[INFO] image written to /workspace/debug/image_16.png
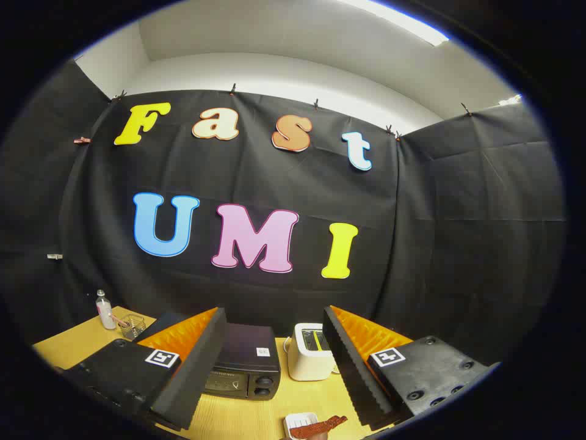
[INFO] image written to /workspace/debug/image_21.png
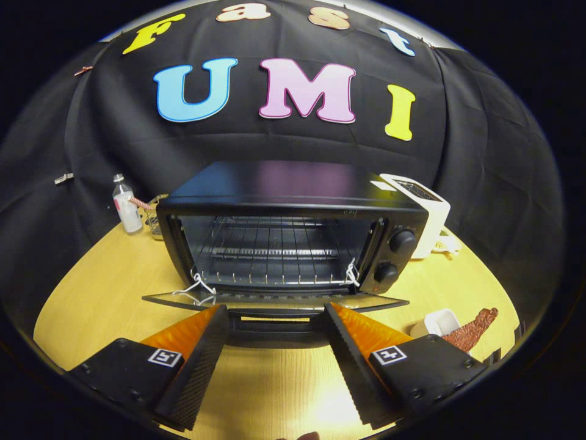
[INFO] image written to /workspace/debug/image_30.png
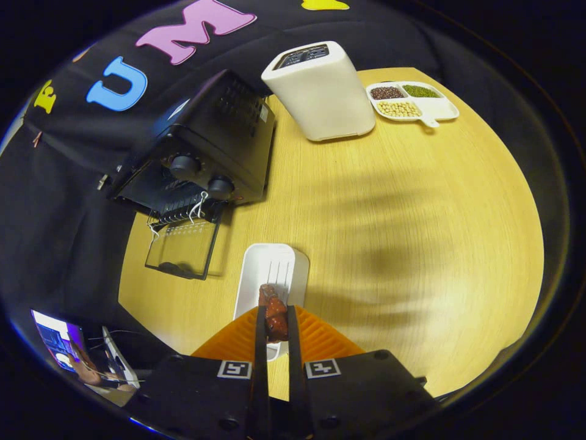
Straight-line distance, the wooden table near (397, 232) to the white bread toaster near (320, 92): 21 cm.
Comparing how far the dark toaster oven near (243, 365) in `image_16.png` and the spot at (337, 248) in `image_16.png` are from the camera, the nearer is the dark toaster oven near (243, 365) in `image_16.png`.
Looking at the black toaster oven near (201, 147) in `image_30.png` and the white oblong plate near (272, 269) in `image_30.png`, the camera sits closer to the black toaster oven.
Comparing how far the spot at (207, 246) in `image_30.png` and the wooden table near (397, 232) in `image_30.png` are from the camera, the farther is the spot at (207, 246) in `image_30.png`.
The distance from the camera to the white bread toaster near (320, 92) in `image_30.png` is 19 cm.
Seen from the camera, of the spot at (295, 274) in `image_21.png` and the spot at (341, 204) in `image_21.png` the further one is the spot at (295, 274) in `image_21.png`.
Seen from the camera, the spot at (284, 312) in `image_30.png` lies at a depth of 13 cm.
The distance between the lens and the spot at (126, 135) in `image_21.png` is 51 cm.
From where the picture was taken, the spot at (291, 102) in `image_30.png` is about 22 cm away.
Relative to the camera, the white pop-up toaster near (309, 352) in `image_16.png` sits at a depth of 41 cm.
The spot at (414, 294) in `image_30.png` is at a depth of 17 cm.
